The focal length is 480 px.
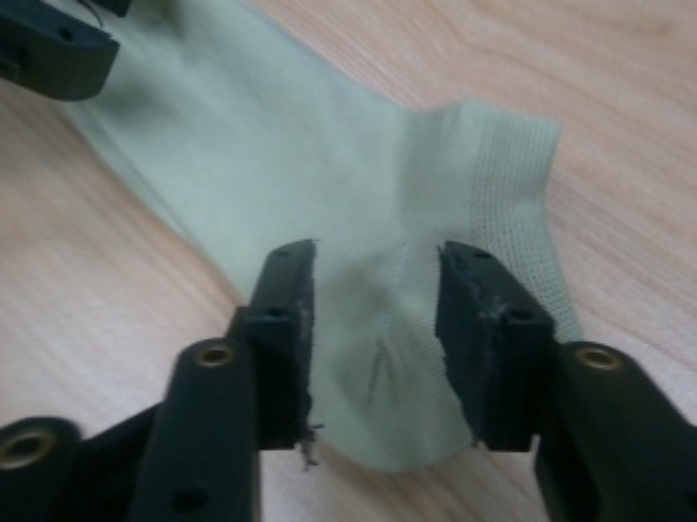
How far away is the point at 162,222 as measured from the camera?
5.63 inches

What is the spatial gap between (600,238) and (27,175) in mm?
183

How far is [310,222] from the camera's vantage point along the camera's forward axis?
122mm

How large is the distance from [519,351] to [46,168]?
16.0 centimetres

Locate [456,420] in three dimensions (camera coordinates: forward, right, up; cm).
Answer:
(9.8, 2.2, -3.3)

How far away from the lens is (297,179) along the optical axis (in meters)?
0.130

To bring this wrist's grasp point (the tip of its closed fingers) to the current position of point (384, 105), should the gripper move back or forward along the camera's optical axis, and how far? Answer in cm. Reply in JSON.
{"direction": "forward", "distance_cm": 2.8}

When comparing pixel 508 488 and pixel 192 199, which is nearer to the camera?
pixel 508 488

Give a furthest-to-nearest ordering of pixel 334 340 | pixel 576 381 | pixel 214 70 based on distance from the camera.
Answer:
pixel 214 70, pixel 334 340, pixel 576 381

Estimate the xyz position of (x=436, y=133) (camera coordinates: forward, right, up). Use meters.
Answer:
(0.119, 0.022, 0.032)

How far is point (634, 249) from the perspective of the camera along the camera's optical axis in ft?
0.443

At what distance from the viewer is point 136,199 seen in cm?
14.8

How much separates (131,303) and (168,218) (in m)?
0.027

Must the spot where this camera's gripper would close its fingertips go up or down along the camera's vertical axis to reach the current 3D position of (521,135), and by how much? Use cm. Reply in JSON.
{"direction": "up", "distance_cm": 3.3}

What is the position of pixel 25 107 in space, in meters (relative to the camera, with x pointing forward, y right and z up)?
(0.166, -0.118, 0.056)

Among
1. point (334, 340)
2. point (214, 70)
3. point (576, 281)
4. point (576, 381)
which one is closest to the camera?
point (576, 381)

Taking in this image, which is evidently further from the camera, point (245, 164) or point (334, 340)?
point (245, 164)

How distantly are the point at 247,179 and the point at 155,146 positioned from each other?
3.7 centimetres

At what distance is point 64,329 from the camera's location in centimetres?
13.5

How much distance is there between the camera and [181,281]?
0.139 meters

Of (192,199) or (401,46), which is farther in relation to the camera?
(401,46)

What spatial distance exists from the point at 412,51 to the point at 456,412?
4.85 inches

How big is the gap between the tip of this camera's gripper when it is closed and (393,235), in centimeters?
1.4

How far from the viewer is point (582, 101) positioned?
0.153m

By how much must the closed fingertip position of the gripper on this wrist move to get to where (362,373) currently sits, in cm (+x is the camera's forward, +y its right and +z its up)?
(-1.2, -0.1, -1.7)

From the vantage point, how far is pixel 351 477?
4.14 inches

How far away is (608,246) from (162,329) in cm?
12.9
